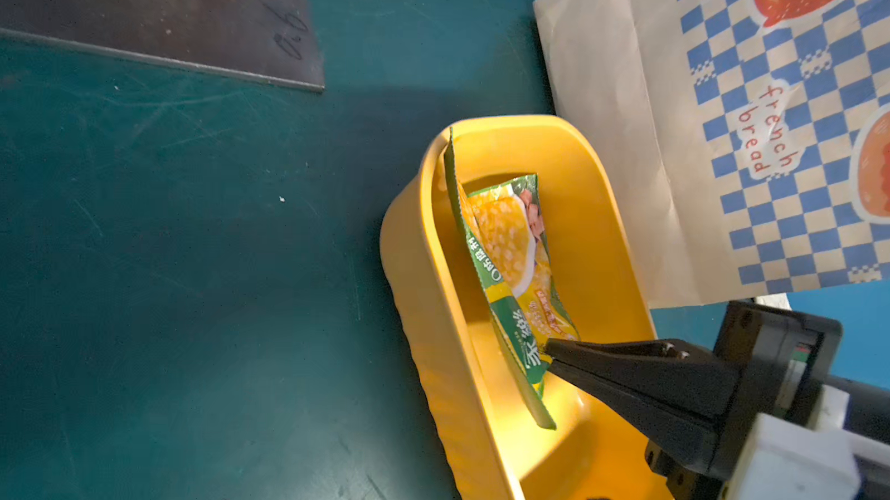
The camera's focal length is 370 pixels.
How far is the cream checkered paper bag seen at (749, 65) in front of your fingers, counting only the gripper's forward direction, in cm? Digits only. 20.8
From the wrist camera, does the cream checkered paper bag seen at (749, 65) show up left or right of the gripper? right
